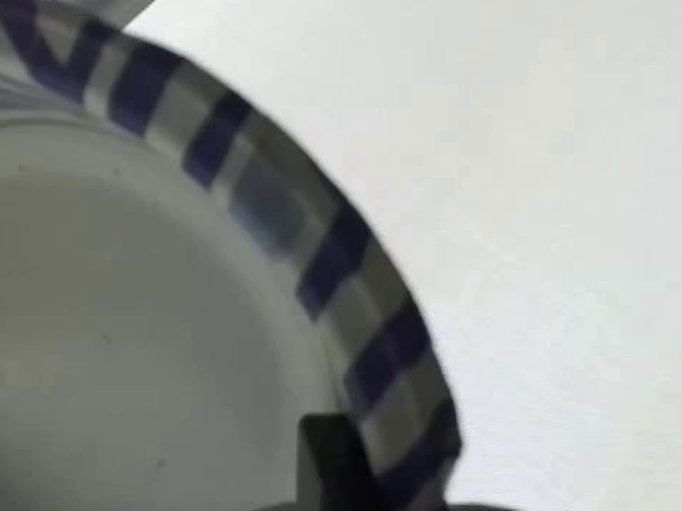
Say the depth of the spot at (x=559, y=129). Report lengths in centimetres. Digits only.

71.2

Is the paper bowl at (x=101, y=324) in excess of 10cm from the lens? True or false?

True

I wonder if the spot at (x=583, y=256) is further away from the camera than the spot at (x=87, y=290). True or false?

True

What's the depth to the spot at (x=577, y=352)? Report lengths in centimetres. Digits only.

62.4

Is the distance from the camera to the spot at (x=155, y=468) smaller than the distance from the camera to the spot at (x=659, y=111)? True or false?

True

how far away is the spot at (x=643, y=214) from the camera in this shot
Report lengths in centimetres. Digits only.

68.5

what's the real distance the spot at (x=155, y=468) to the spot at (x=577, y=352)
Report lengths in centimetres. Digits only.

45.6

